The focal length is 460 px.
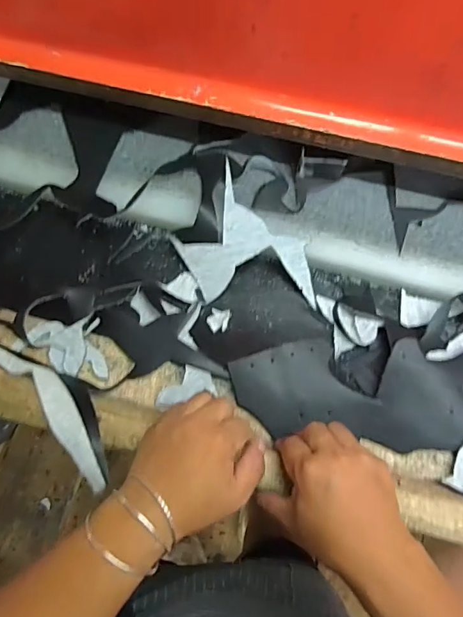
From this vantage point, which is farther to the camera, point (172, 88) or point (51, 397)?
point (172, 88)

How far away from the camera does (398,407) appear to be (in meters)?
0.441

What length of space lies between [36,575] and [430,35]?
0.484 metres

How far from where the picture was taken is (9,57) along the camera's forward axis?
0.452 meters

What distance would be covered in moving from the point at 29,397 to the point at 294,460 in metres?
0.237

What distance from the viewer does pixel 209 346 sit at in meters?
0.461

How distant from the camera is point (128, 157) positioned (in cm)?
50.1

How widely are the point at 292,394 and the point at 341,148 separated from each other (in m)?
0.245

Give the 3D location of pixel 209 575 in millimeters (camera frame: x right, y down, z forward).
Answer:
(-29, 337, 578)

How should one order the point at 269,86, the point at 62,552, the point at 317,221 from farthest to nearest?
the point at 317,221 → the point at 269,86 → the point at 62,552

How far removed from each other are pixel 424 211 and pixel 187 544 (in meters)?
1.024

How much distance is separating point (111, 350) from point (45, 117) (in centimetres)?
28.2

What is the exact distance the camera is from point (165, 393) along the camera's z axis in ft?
1.462

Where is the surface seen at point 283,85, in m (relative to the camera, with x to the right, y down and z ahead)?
(0.048, -0.210, 0.428)

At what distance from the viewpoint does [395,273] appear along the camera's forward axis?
0.475 metres

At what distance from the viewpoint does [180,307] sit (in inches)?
19.08

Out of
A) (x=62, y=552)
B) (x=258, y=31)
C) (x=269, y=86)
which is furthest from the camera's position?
(x=269, y=86)

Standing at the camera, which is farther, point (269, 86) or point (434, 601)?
point (269, 86)

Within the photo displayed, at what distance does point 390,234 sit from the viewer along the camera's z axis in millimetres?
482

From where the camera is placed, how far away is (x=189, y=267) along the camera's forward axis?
1.608 feet

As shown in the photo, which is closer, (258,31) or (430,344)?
(258,31)

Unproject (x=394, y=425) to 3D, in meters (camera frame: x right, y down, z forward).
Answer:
(0.155, 0.112, 0.440)

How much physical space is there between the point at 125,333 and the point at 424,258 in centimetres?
31.7
